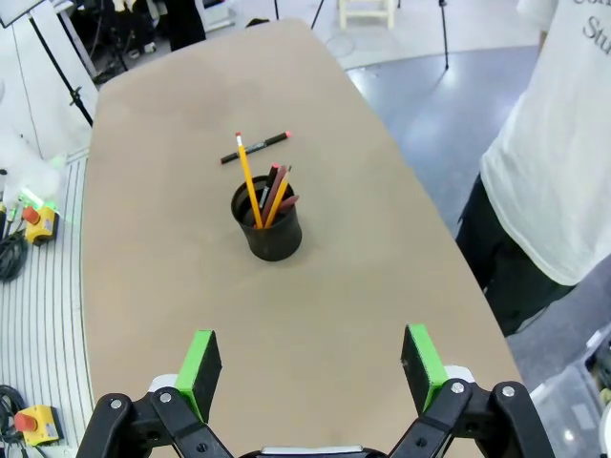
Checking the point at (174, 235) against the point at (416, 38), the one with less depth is the point at (174, 235).
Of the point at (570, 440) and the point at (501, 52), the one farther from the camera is the point at (501, 52).
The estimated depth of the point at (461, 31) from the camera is 94.5 inches.
